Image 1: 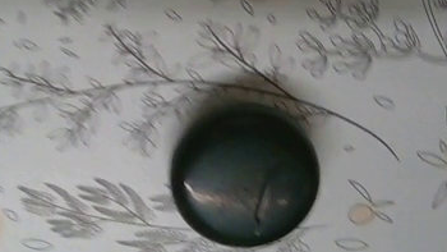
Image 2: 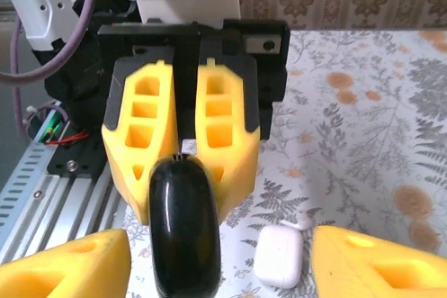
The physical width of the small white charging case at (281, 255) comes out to 4cm.
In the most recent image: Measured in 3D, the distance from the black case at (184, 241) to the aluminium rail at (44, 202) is 38cm.
